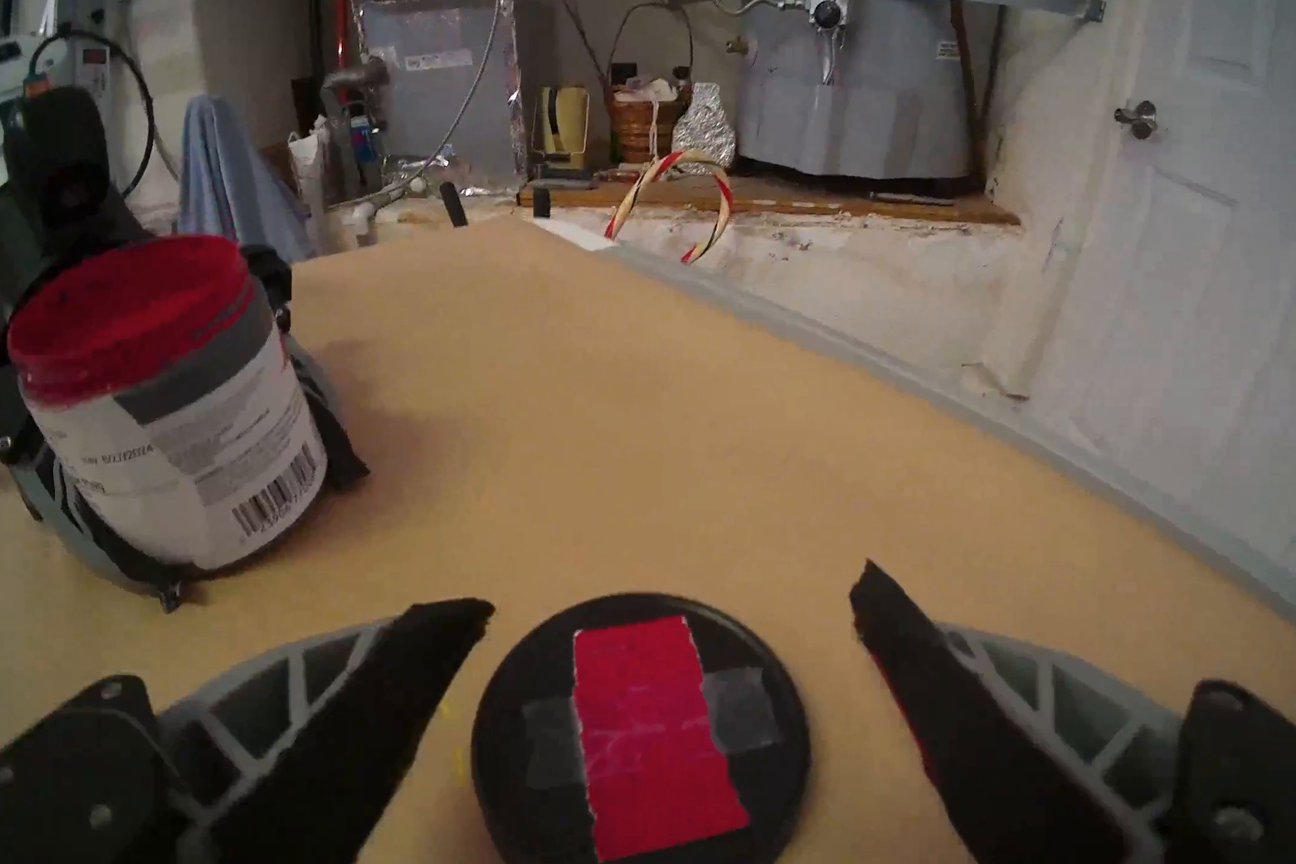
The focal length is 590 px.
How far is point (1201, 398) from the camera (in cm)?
82.6
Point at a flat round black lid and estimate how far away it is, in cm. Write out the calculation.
Pixel: (642, 757)
Edge pixels: (475, 723), (803, 796)
Span in pixels = √((803 − 475)² + (796 − 723)²) = 336 px
Actual span ≈ 7.1 cm
Depth = focal length × actual span ÷ span in pixels = 590 × 7.1 ÷ 336 = 12.5 cm
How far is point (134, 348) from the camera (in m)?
0.12
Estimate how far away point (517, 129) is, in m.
1.28
